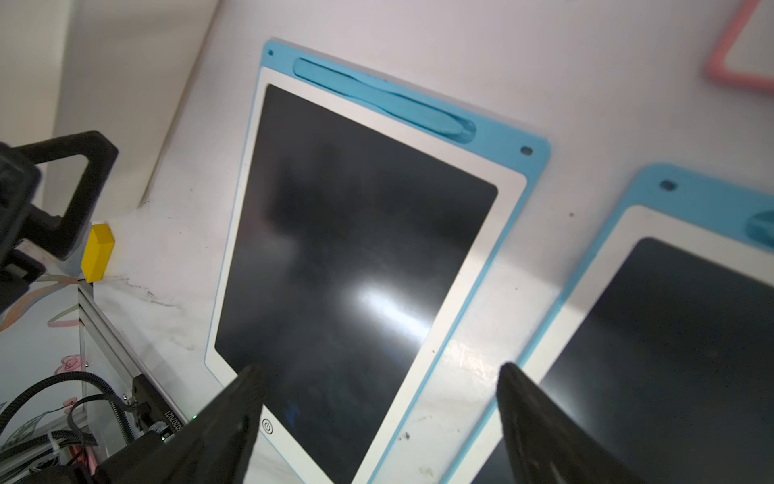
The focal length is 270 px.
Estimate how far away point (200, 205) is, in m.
0.247
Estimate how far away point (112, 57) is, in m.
0.176
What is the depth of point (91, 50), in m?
0.167
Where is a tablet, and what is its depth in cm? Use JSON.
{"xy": [385, 184], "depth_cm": 15.3}
